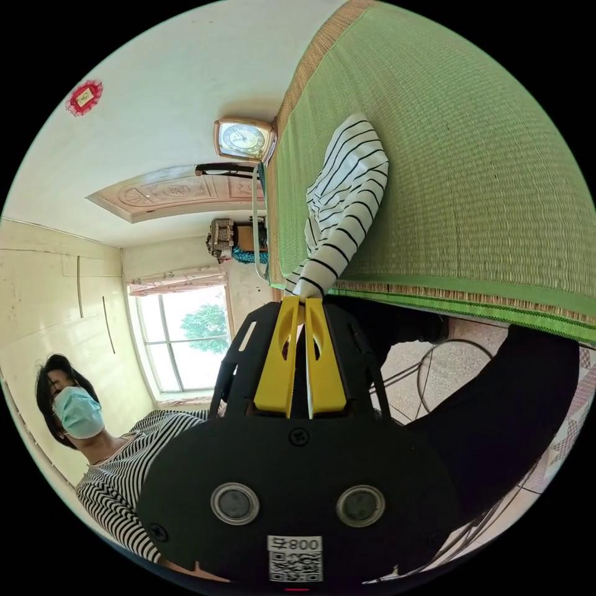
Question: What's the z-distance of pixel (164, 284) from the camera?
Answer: 2.54 meters.

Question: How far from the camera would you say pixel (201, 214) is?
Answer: 1.87 meters.

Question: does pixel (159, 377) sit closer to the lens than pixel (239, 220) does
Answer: No.

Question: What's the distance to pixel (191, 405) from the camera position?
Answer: 2.82 meters.

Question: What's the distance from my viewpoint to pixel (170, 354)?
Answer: 2.90 meters.

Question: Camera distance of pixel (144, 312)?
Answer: 2.63 meters.

